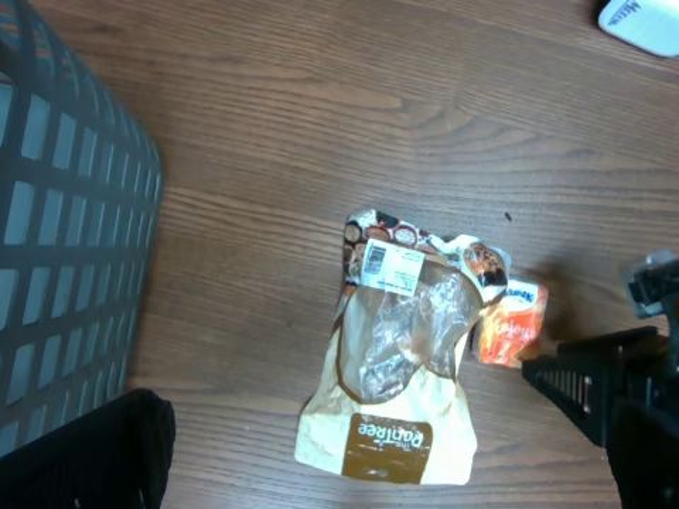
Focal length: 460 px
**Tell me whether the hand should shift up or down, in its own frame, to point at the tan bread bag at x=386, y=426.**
Move down.

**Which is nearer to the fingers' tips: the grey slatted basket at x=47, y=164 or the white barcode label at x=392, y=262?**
That would be the grey slatted basket.

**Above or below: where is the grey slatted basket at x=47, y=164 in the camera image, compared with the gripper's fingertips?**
The grey slatted basket at x=47, y=164 appears above the gripper's fingertips in the camera image.

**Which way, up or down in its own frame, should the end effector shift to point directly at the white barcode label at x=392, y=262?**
Shift down.

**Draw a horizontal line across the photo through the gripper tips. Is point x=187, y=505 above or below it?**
Point x=187, y=505 appears below the gripper tips in the photo.

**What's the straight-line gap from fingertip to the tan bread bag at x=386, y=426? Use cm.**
approx 29.8 cm

